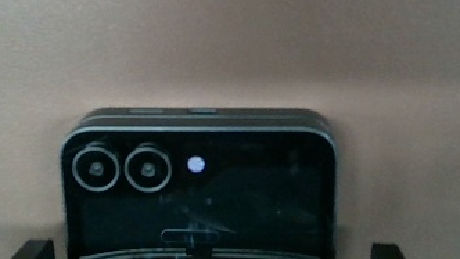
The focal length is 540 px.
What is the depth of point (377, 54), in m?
0.145
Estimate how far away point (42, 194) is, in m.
0.155
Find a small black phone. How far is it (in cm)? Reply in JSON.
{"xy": [201, 208], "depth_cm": 14.0}
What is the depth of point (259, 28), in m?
0.143
